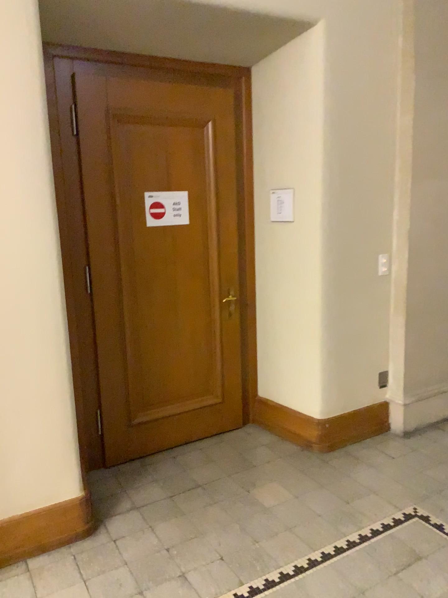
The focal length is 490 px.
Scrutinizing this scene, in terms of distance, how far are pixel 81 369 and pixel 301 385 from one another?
145cm

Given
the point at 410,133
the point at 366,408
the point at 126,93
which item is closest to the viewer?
the point at 126,93

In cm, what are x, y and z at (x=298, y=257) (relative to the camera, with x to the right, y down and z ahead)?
(49, -23, 322)

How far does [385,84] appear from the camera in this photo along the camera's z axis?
3207 millimetres

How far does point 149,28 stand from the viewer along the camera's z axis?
265cm

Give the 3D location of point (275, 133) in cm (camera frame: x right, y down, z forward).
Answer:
(34, -105, 326)

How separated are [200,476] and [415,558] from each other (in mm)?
1278

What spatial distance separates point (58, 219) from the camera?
7.73 feet

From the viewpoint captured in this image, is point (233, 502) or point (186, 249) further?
point (186, 249)

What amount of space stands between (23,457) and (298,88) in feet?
8.43

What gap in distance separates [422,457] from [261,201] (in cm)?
200

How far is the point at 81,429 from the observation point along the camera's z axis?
3.08 metres

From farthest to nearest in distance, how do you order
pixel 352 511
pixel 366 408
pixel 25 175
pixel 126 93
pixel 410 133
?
pixel 366 408
pixel 410 133
pixel 126 93
pixel 352 511
pixel 25 175

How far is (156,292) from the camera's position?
10.5 feet

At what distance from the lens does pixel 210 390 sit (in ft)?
11.6

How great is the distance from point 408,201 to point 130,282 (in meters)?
1.90

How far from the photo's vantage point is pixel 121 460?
127 inches

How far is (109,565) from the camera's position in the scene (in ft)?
7.57

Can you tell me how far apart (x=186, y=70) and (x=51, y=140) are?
1194 mm

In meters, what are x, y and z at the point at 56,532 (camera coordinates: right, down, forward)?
(-0.82, 1.18, 2.43)

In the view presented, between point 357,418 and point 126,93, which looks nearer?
point 126,93

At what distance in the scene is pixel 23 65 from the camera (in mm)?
2170

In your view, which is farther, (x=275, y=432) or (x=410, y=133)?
(x=275, y=432)
